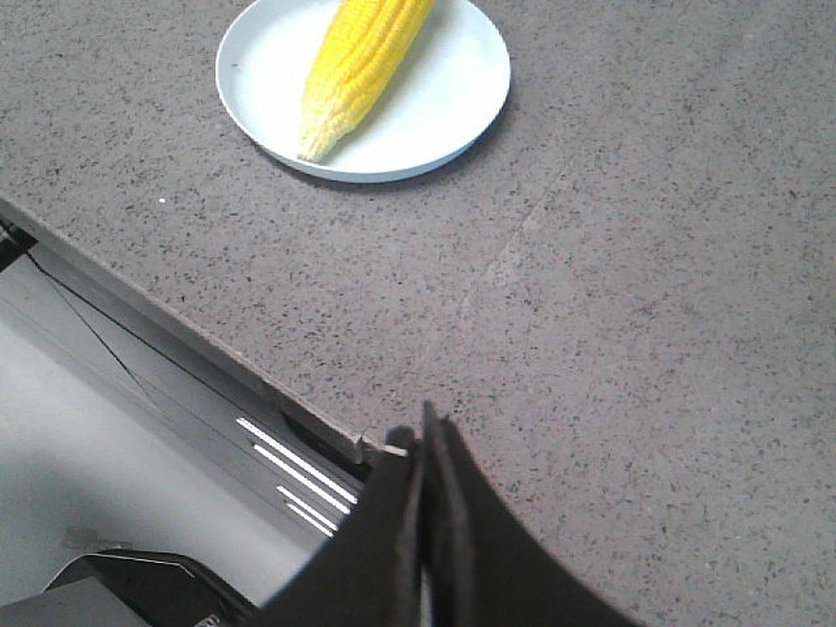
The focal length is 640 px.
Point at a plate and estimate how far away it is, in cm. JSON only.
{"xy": [446, 92], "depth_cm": 42.0}
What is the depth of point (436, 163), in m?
0.374
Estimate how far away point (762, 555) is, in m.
0.286
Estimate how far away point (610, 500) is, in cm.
29.6
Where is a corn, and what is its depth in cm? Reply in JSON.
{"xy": [370, 35], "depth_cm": 37.9}
